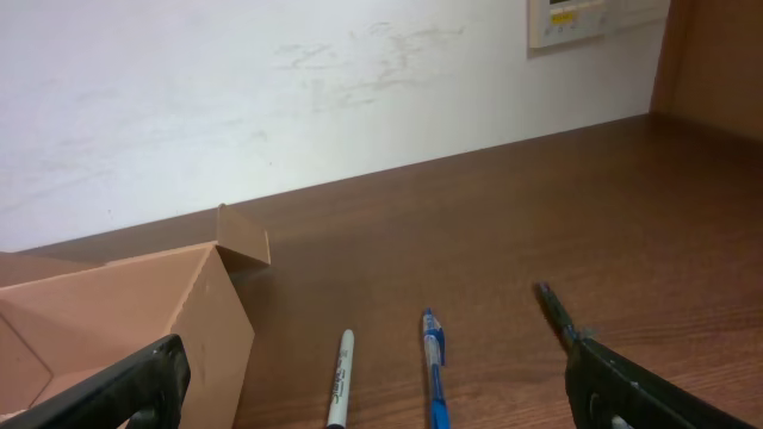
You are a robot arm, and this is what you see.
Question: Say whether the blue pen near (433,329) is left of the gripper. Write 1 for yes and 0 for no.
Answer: 0

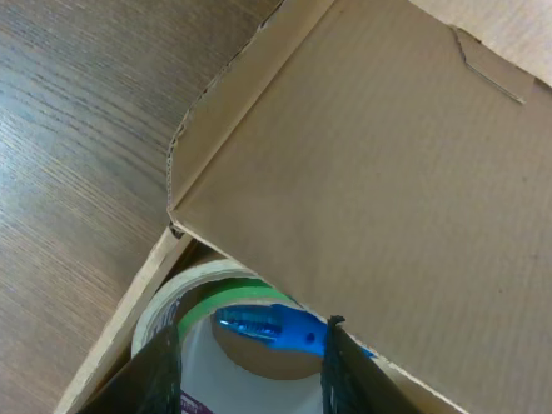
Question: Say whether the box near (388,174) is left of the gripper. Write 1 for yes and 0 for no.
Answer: 0

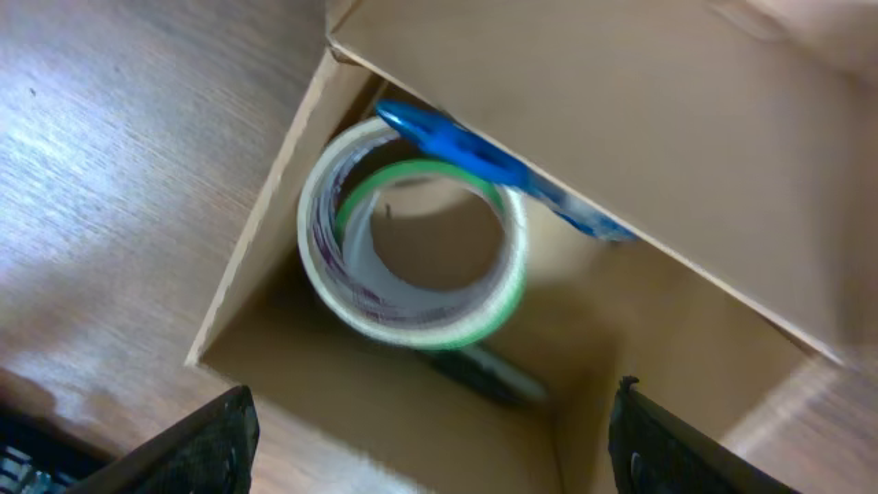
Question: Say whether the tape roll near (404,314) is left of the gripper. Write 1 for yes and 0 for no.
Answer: 1

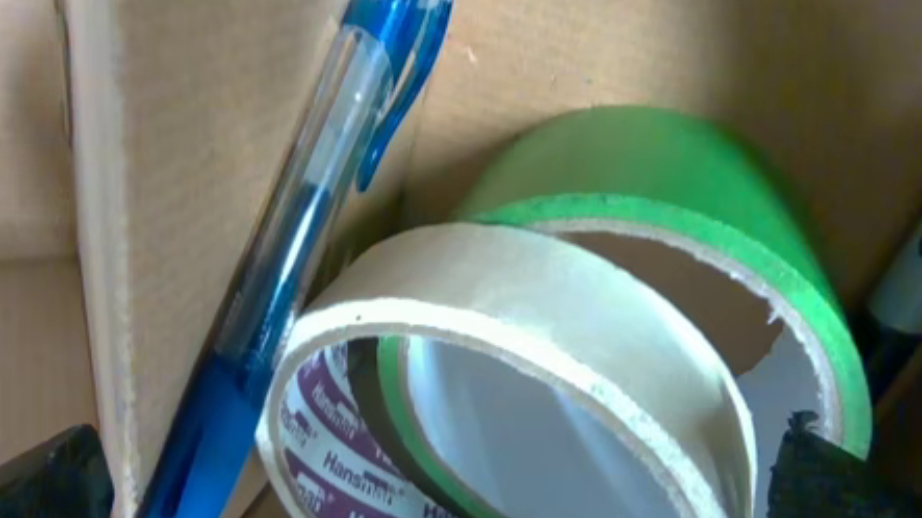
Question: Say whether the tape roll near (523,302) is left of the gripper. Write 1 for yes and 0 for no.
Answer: 0

